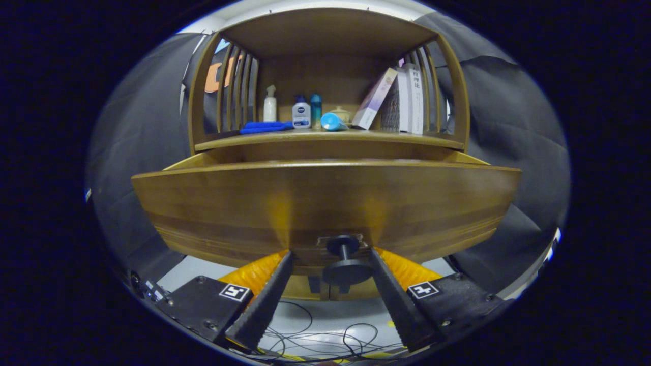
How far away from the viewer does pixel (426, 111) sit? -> It's roughly 34.5cm from the lens.
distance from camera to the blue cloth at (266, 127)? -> It's about 41.0cm away.
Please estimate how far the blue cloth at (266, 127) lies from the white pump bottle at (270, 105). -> Just about 13.5cm.
